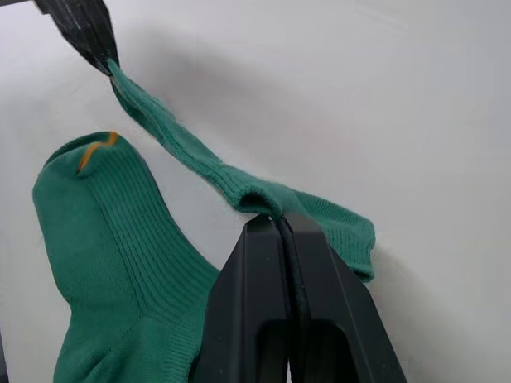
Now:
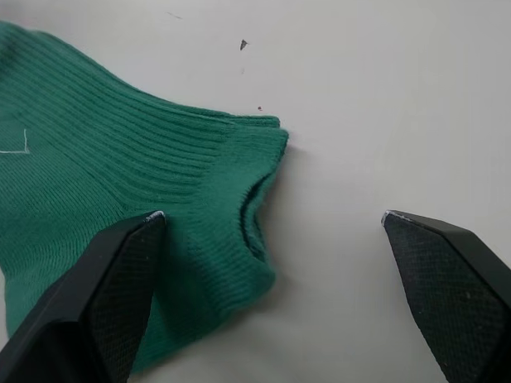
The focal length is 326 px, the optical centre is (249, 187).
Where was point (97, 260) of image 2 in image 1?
on the gripper
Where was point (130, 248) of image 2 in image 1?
on the gripper
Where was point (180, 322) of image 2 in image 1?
out of view
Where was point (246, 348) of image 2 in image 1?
out of view
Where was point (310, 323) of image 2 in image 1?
out of view
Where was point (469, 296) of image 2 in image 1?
on the gripper
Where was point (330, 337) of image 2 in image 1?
out of view
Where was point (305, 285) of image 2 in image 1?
out of view
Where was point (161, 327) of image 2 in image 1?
out of view
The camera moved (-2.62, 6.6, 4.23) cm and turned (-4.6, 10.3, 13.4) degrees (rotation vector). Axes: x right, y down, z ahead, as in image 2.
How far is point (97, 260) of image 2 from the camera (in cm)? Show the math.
In image 1: it moves with the camera, so can't triangulate
Estimated depth ~ 6.5 cm
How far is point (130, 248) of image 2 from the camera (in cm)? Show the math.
In image 1: it moves with the camera, so can't triangulate
Estimated depth ~ 7.2 cm
